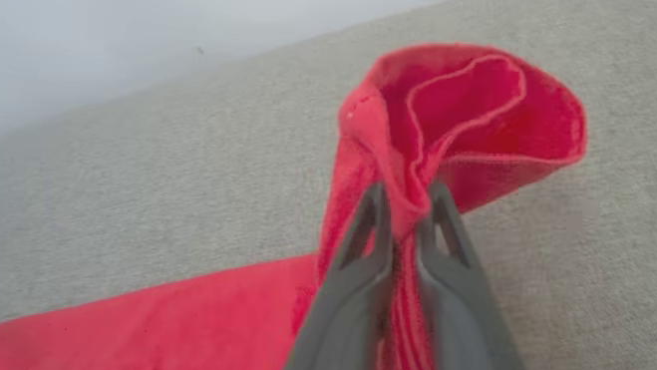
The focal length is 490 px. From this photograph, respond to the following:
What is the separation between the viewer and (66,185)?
24.8 cm

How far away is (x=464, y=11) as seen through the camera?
248 millimetres

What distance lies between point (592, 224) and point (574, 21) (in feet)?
0.38

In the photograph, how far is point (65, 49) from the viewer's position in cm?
58.1

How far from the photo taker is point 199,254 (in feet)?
0.66

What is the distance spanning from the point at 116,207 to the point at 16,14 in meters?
0.43

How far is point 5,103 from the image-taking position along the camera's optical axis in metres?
0.65

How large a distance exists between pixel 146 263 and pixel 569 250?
6.26 inches

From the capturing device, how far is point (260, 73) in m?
0.26

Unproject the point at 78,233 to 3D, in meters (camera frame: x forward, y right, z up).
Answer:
(0.227, -0.103, -0.020)

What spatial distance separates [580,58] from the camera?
20.5 cm

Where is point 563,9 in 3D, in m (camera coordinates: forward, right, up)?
(0.228, 0.119, 0.090)

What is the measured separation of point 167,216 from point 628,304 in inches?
6.98

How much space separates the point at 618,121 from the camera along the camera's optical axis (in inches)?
7.11

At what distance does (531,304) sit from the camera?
15.4 cm

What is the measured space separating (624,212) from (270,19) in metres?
0.46

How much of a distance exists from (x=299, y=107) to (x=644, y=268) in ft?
0.52

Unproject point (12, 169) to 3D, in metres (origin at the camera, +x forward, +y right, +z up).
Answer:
(0.272, -0.156, 0.009)
